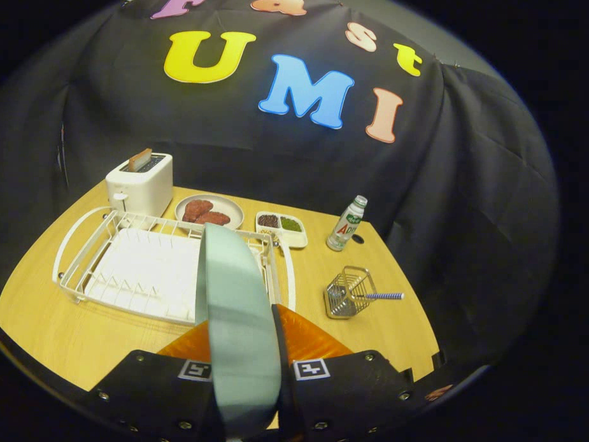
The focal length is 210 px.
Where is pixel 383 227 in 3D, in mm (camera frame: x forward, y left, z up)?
(1133, -515, -36)

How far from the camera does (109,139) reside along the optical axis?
499 mm

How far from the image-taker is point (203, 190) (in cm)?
76.4

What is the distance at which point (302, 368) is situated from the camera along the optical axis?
6.1 centimetres

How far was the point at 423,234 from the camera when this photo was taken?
2.996 feet

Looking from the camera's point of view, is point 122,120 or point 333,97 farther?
point 333,97

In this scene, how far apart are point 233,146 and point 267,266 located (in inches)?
20.80

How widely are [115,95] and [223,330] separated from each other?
0.91 meters

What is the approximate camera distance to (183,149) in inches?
25.38

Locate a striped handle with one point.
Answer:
(383, 296)

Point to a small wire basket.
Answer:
(348,293)

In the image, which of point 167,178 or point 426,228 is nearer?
point 167,178

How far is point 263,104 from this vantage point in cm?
64.7

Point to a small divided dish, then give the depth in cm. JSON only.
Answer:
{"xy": [282, 227], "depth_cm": 65.4}

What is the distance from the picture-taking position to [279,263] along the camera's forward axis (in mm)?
511

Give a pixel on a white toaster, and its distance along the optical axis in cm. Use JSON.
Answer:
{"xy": [139, 183], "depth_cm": 34.7}

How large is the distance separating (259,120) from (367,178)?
57.6 cm

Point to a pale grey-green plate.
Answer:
(234, 307)

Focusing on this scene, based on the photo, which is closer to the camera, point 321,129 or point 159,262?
point 159,262

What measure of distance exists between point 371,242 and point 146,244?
2.479 feet

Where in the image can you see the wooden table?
(55, 326)

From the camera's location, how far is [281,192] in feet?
2.90

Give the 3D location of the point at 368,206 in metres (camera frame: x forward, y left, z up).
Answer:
(1.047, -0.390, 0.090)
